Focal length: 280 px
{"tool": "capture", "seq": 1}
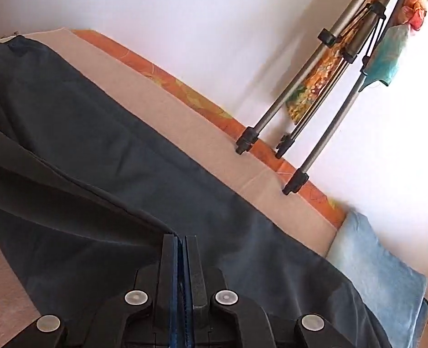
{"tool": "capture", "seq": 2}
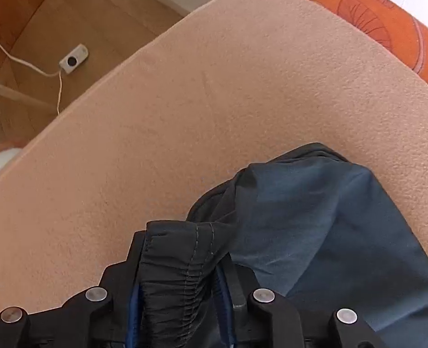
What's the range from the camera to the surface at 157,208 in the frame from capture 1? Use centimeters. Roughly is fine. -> Around 31 cm.
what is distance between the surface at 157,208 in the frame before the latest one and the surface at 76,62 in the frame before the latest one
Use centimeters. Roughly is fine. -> Around 39 cm.
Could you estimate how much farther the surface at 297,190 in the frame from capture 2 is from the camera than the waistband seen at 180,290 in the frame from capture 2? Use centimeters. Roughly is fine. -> Around 4 cm.
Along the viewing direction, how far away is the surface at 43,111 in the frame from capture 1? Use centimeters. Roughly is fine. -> Around 32 cm.
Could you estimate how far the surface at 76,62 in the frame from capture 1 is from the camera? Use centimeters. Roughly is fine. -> Around 49 cm.
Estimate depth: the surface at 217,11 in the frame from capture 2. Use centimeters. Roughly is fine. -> Around 24 cm.
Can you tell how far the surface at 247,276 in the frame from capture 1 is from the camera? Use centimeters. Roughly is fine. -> Around 30 cm.
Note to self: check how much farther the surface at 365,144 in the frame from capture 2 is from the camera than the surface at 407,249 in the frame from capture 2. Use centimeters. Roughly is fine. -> Around 4 cm.
